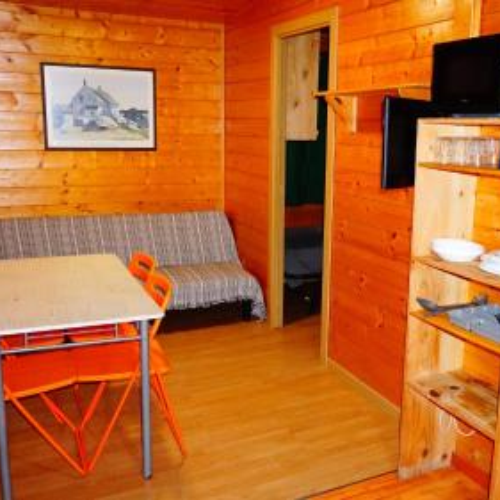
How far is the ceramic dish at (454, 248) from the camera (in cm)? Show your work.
Opposite edges: (430, 247), (484, 252)
Actual size ≈ 21.8 cm
Size in the image = √((484 - 430)² + (252 - 247)²) = 54 px
Focal length ≈ 610 px
Depth = focal length × actual size / size in the image = 610 × 21.8 / 54 = 246.3 cm
